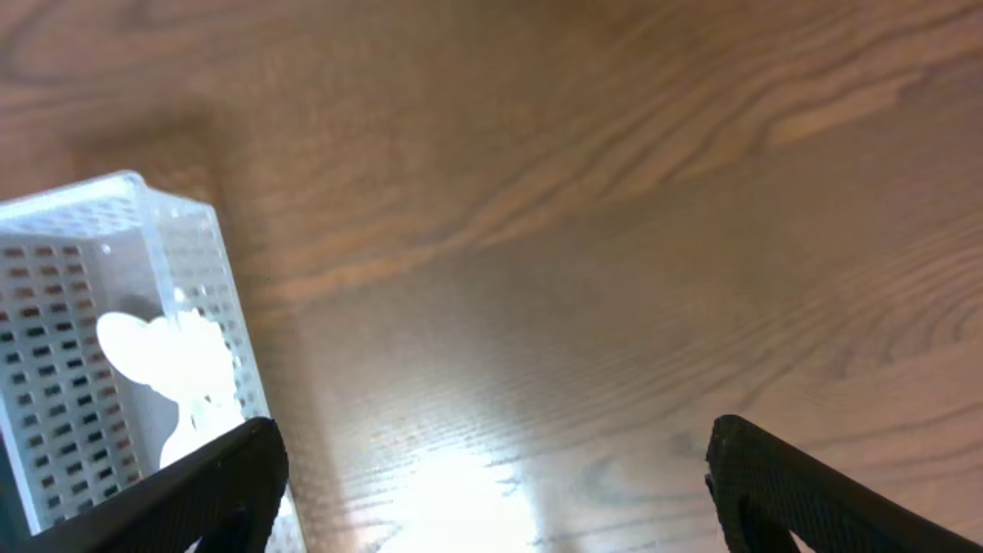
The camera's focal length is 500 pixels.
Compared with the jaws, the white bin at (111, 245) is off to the left.
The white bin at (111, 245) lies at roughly 37 centimetres from the camera.
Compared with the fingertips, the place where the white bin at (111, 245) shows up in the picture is higher.
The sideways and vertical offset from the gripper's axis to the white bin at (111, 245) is 29 centimetres left and 6 centimetres down.
